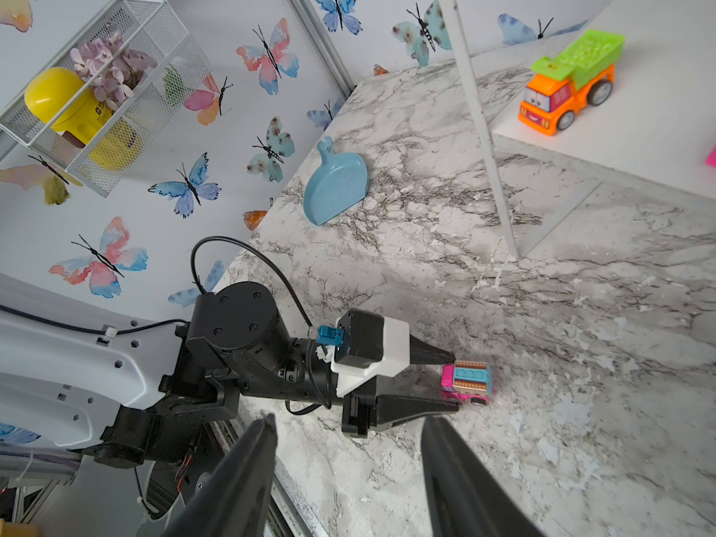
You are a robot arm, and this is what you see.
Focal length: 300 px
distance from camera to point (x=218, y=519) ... 6 centimetres
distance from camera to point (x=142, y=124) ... 43 centimetres
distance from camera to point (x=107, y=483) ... 50 centimetres
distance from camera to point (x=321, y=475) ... 33 centimetres
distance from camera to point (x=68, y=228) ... 52 centimetres
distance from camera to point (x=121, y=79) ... 38 centimetres
